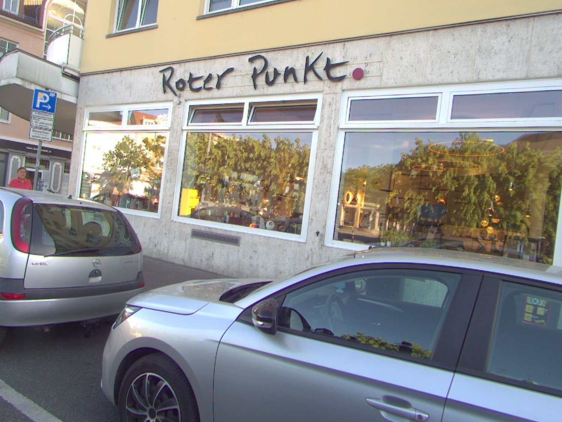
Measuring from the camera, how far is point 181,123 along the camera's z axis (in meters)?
8.16

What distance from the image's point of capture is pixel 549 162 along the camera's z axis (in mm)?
7972

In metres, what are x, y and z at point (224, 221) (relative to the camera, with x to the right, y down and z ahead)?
(-1.20, 0.22, 7.74)

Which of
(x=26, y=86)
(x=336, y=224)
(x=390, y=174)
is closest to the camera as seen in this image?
(x=336, y=224)

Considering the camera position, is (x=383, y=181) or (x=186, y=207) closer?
(x=186, y=207)

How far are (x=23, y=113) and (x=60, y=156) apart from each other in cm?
1406

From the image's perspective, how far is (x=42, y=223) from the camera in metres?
3.31

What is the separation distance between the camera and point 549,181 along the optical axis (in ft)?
25.0

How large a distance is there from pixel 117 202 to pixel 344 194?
19.4ft

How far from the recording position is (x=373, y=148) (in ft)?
38.3

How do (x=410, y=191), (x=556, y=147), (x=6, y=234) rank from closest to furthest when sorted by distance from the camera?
(x=6, y=234), (x=556, y=147), (x=410, y=191)

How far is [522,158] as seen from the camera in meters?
11.8

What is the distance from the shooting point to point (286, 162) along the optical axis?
41.2 feet

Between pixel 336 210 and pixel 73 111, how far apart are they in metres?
8.91

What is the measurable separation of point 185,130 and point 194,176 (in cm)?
105

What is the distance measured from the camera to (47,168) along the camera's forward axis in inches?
1006

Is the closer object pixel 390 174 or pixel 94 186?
pixel 94 186

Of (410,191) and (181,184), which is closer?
(181,184)

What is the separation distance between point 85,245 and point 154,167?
12.8 meters

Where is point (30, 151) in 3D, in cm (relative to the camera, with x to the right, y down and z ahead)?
(-1654, -378, 2355)

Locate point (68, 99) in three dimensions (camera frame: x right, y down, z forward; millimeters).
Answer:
(-5793, -2931, 9805)

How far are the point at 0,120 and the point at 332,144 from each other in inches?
988

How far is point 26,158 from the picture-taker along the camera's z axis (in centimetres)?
2371
